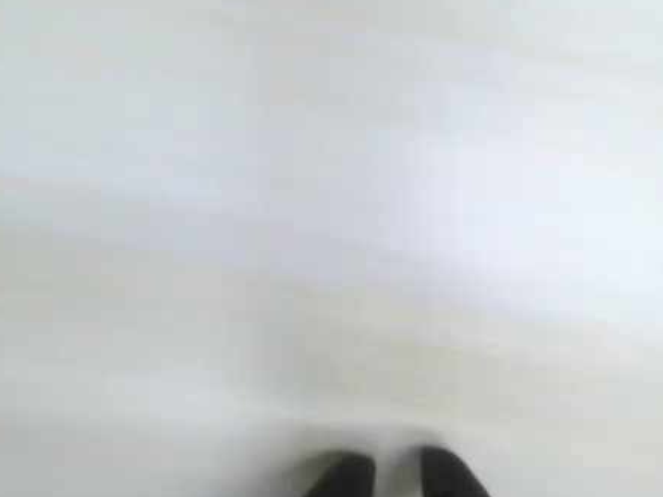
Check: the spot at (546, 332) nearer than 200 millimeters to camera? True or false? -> True.
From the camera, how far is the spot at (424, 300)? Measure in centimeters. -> 12.3 centimeters.
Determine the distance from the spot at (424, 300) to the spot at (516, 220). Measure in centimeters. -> 2.9 centimeters.
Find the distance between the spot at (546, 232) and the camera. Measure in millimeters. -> 126 millimeters.
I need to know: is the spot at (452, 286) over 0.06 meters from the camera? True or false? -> True.
